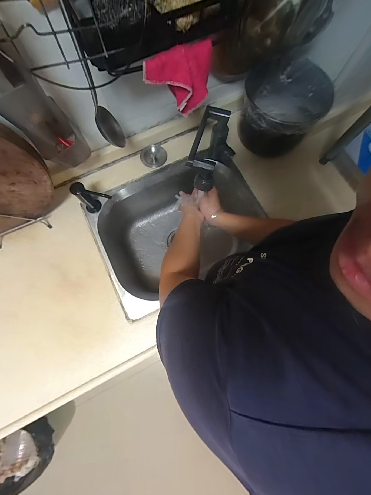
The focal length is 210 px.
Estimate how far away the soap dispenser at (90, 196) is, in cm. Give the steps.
Endpoints: (73, 183), (110, 199)
Actual size ~ 11.6 cm
Size in the image = sqrt((110 - 73)**2 + (199 - 183)**2) = 40 px
Depth = focal length * actual size / size in the image = 210 * 11.6 / 40 = 60.9 cm
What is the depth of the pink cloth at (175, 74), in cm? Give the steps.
Endpoints: (184, 44), (184, 115)
Actual size ~ 12.4 cm
Size in the image = 115 - 44 = 71 px
Depth = focal length * actual size / size in the image = 210 * 12.4 / 71 = 36.7 cm
